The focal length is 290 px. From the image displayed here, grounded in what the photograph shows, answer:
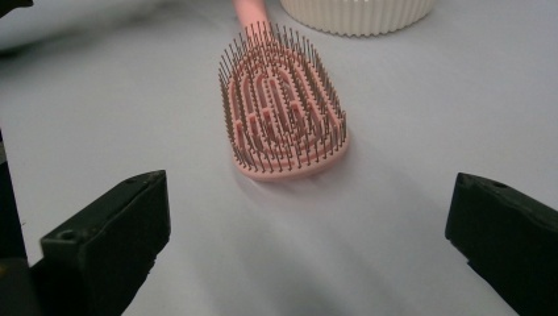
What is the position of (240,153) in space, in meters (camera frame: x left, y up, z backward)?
(0.022, 0.003, -0.168)

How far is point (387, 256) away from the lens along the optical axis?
0.438ft

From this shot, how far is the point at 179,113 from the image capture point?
8.40 inches

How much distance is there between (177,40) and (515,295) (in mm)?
298

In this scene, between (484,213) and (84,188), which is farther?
(84,188)

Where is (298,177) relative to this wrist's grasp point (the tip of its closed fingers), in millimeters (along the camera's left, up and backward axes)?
(-2, -4, -51)

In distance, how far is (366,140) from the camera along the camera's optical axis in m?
0.17

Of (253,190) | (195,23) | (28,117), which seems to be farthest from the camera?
(195,23)

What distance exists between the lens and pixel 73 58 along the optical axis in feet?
0.94

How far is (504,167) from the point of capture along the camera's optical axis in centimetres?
15.0

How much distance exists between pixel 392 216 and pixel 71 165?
0.21 m

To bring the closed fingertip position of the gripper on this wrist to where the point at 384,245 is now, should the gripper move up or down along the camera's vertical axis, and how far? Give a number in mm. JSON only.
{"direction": "down", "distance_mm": 35}

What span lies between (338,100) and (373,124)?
0.03m

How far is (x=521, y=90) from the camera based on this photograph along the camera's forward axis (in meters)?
0.18

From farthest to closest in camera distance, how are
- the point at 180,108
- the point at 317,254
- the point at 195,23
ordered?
the point at 195,23, the point at 180,108, the point at 317,254

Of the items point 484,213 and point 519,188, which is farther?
point 519,188

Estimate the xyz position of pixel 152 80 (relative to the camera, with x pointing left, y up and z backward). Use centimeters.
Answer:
(10.8, 6.6, -24.3)

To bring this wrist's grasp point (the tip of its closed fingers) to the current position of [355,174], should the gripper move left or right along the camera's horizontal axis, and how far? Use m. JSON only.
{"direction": "right", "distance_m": 0.035}

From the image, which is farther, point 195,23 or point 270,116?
point 195,23

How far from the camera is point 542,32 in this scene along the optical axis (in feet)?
0.68

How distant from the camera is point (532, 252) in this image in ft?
0.20

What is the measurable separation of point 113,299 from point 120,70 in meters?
0.25

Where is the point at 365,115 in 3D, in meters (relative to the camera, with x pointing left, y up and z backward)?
(-0.056, 0.028, -0.186)

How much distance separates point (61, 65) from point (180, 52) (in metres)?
0.13

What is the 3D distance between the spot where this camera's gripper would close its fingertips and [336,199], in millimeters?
50

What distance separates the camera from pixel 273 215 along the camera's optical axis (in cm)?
15.4

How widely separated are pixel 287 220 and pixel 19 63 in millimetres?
341
